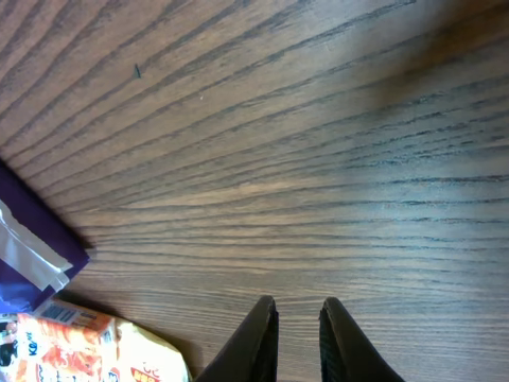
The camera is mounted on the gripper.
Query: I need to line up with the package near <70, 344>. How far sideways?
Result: Approximately 18.2 centimeters to the left.
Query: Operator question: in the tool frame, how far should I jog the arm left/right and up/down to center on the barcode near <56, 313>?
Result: The in-plane displacement from the gripper axis to the barcode near <56, 313> amounts to 19.8 centimeters to the left and 13.7 centimeters down.
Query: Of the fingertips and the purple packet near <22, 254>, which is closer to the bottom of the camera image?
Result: The fingertips are closer to the bottom edge than the purple packet near <22, 254>.
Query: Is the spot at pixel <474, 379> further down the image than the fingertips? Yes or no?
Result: Yes.
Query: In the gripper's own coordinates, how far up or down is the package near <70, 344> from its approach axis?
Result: For the arm to point straight at the package near <70, 344>, its up/down shift in the gripper's frame is 15.5 centimeters down.
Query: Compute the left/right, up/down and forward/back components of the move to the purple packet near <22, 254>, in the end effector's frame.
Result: Shift 16.1 centimeters to the left, 4.6 centimeters down and 9.2 centimeters forward.
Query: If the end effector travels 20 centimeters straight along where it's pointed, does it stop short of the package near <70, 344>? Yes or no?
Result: No.
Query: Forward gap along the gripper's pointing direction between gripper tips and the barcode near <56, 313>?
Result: Approximately 13.8 centimeters.
